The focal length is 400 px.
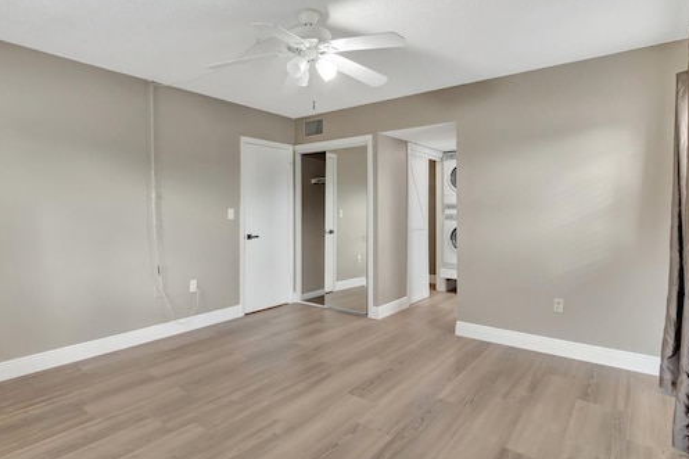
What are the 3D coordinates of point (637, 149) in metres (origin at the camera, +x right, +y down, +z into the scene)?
(2.17, -0.61, 3.20)

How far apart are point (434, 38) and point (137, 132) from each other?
265 cm

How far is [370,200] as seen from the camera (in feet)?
15.2

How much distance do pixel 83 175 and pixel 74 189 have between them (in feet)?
0.46

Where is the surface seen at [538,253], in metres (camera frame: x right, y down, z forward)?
(1.65, 0.19, 3.63)

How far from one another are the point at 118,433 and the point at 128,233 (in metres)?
1.82

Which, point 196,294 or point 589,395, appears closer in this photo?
point 589,395

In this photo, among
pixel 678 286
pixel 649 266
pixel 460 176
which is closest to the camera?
pixel 678 286

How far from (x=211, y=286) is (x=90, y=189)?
5.13ft

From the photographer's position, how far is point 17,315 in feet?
9.14

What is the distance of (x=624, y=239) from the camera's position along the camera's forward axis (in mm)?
3281

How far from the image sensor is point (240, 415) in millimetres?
2432

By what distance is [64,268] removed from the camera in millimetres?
3032

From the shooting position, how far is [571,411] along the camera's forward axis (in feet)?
8.65

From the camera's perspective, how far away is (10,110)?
2.69 m

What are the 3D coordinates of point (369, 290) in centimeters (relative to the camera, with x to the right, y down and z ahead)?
(26, 69, 465)

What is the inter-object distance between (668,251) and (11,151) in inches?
190

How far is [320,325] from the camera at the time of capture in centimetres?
434

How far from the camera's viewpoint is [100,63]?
3.10 metres

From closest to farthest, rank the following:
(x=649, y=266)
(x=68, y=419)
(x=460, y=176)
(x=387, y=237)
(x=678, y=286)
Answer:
(x=68, y=419) < (x=678, y=286) < (x=649, y=266) < (x=460, y=176) < (x=387, y=237)

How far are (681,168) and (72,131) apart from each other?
4.37 m

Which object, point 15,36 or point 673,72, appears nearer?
point 15,36
